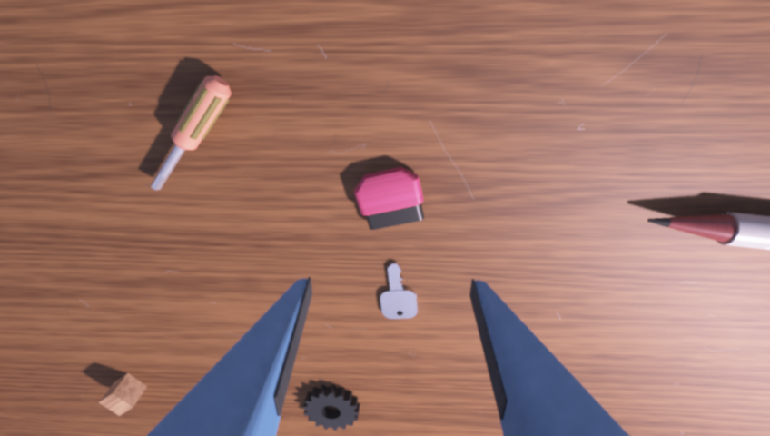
how far should the hand go to the side and up or down to be in front of the gear
Shift 39 millimetres left and 185 millimetres down.
Across and up/down, how far is the block from where the TCP is pointing?
That's 189 millimetres left and 184 millimetres down.
Distance-wise, which is closer to the fingertips: the screwdriver or the marker?
The screwdriver is the nearer one.
Give the along-axis distance from the fingertip plane to the plug.
102 millimetres ahead.
Give the lateral move that would center the gripper on the key.
About 4 millimetres right.
Sideways and up-down adjustment to point the claw at the point at (x=384, y=413)?
Translate 4 millimetres left and 208 millimetres down.
vertical offset, wrist-cam image, gripper line to the key
Estimate: 94 millimetres down.
